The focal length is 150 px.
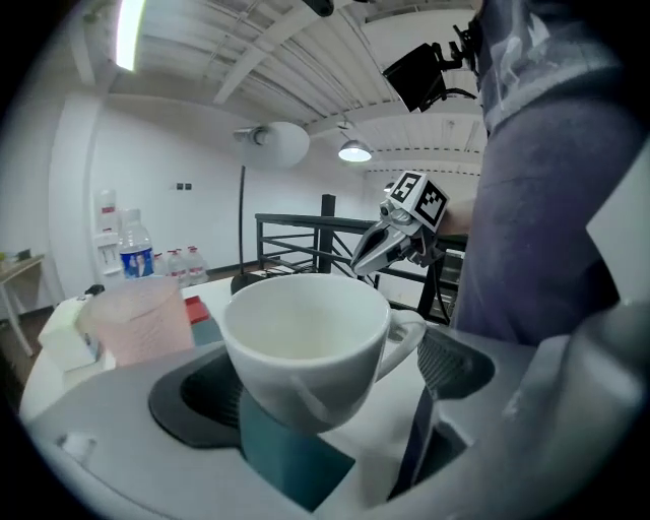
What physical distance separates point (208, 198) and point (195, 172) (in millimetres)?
435

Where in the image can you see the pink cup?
(136, 319)

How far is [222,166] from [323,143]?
2.448 meters

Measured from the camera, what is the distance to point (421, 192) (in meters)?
0.189

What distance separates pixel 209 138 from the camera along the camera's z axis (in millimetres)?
1568

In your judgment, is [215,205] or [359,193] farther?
[359,193]

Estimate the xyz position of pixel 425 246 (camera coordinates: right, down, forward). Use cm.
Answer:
(15.3, -1.7, 22.2)

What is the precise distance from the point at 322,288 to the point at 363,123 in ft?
9.906

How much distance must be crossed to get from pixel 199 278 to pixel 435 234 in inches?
103.78

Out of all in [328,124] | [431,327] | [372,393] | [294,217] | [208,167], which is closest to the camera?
[431,327]

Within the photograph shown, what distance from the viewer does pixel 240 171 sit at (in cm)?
209.9

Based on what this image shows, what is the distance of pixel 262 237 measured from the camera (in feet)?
4.567

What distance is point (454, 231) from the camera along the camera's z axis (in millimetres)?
241

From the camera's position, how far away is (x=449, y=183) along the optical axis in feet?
11.419

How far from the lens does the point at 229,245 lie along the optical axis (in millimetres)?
2268

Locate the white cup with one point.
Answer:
(306,351)

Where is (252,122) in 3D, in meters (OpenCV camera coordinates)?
(-1.299, -2.274, 1.937)

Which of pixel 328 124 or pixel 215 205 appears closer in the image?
pixel 215 205

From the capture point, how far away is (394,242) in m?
0.230
